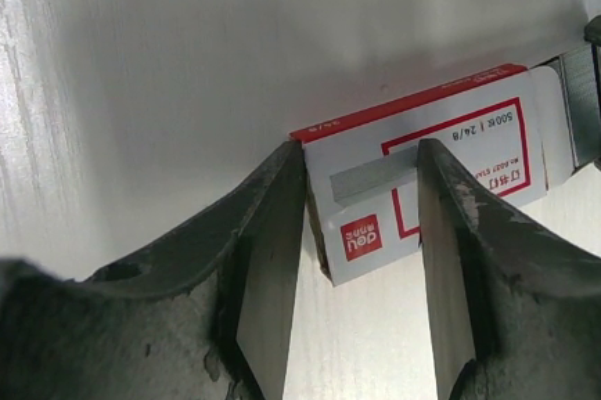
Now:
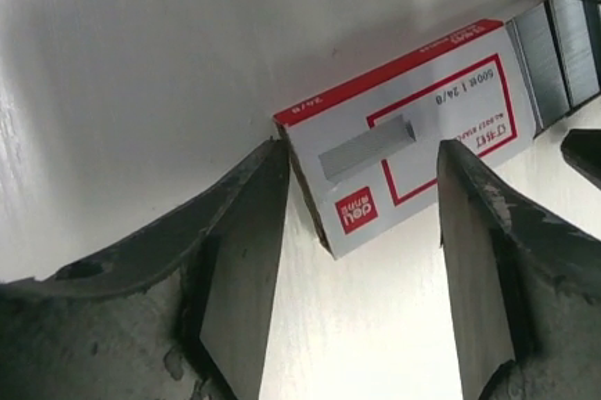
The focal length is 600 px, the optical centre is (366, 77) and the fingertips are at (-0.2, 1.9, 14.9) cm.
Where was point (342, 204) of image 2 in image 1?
[347, 228]
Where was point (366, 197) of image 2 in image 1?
[372, 225]
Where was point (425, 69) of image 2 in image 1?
[444, 105]
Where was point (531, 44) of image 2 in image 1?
[573, 83]
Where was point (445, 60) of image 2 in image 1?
[464, 98]
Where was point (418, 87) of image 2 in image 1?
[435, 121]
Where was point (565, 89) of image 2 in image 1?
out of view
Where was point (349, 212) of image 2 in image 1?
[354, 238]
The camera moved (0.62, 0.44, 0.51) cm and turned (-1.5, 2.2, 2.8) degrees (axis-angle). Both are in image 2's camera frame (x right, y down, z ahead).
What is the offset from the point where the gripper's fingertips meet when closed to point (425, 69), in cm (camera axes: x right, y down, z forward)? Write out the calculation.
In image 1: (444, 105)
Lens distortion: small
Corrected for the turn = (444, 105) rotated by (1.5, -2.2, -2.8) degrees = (422, 86)
Shift in y = 86 - 69 = 17 px
Pixels from centre = 86 - 77 = 9 px
Depth = (focal length * move down - pixels from centre * move ahead) / shift = (600 * 0.44 - 9 * 0.51) / 17 = (264 - 4.59) / 17 = 259.41 / 17 = 15.3 cm
Right of the camera = (x - centre x) * depth / focal length = (425 - 366) * 15.3 / 600 = 1.5 cm
Down from the camera = (y - centre y) * depth / focal length = (69 - 77) * 15.3 / 600 = -0.2 cm
From the fingertips = (right, down, depth) - fingertips = (1.5, -0.2, 15.3) - (-0.2, 1.9, 14.9) = (1.7, -2.1, 0.4) cm
If I closed now, would that point be between the fingertips? no
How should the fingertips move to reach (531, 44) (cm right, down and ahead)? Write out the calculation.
In image 1: (573, 83)
Lens distortion: small
Corrected for the turn = (573, 83) rotated by (1.5, -2.2, -2.8) degrees = (547, 58)
Shift in x = 547 - 531 = 16 px
Pixels from centre = 547 - 366 = 181 px
Depth = (focal length * move right - pixels from centre * move ahead) / shift = (600 * 0.62 - 181 * 0.51) / 16 = (372 - 92.31) / 16 = 279.69 / 16 = 17.5 cm
Right of the camera = (x - centre x) * depth / focal length = (531 - 366) * 17.5 / 600 = 4.8 cm
Down from the camera = (y - centre y) * depth / focal length = (44 - 77) * 17.5 / 600 = -1.0 cm
From the fingertips = (right, down, depth) - fingertips = (4.8, -1.0, 17.5) - (-0.2, 1.9, 14.9) = (5.0, -2.9, 2.6) cm
If I closed now, would that point be between the fingertips? no
